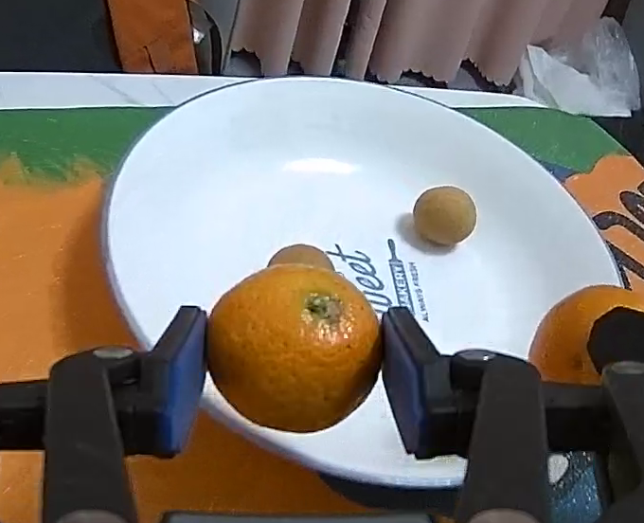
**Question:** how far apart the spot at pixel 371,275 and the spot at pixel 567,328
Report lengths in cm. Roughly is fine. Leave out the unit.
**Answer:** 12

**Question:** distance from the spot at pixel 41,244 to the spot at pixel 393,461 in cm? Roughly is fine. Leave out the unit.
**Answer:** 16

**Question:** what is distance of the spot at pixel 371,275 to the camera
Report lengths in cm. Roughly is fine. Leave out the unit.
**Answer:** 29

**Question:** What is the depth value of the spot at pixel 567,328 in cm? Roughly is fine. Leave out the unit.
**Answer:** 18

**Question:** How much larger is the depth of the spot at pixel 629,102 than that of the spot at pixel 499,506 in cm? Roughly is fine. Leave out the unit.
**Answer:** 168

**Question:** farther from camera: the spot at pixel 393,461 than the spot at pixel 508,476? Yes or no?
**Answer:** yes

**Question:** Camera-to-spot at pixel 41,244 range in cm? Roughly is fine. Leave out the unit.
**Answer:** 27

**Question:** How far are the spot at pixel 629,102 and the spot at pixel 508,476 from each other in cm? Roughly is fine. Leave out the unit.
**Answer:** 191

